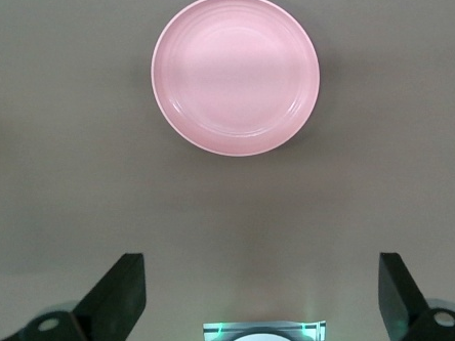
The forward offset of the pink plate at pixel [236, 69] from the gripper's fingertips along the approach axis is 0.328 m.
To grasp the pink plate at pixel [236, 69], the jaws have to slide left.
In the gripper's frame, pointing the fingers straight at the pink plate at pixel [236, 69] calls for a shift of 0.053 m to the left and 0.086 m up.
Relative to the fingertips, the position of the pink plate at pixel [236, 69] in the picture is higher.
